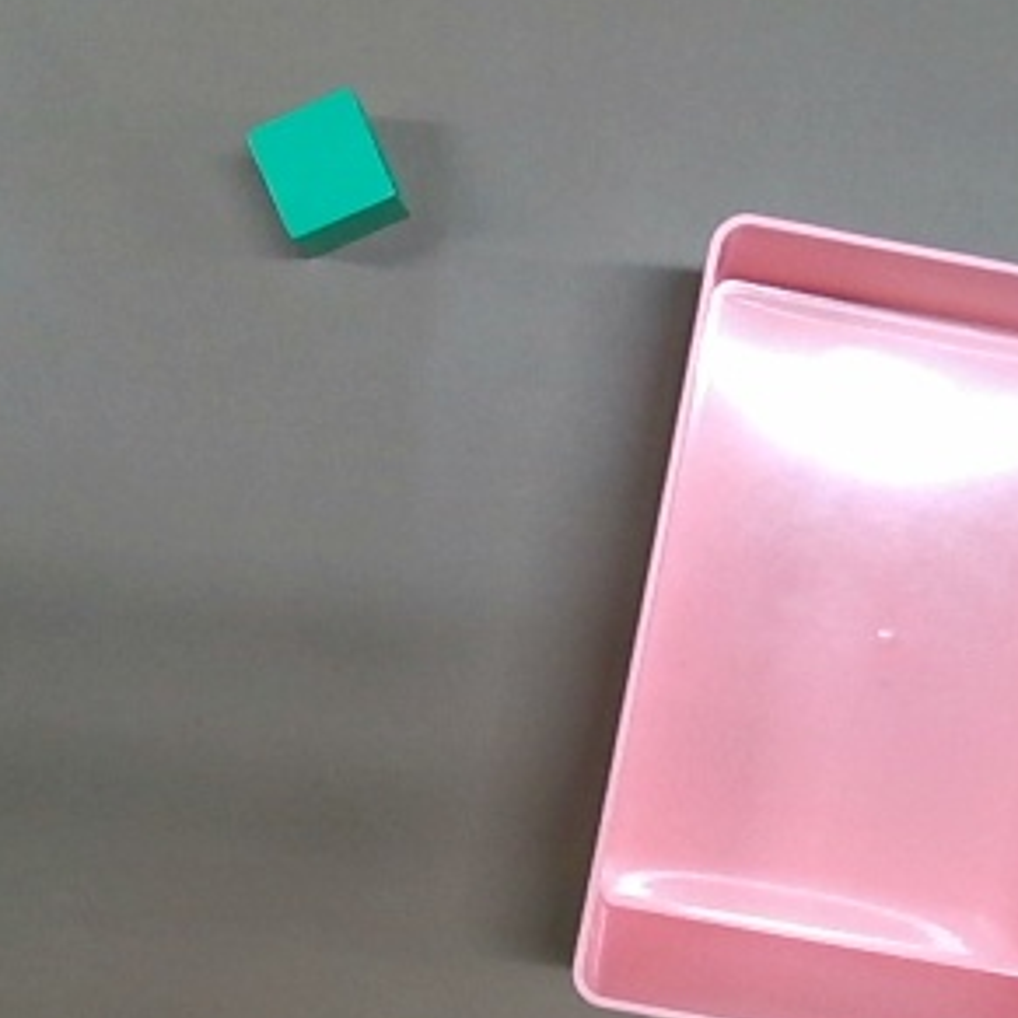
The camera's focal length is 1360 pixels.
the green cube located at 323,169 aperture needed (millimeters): 50
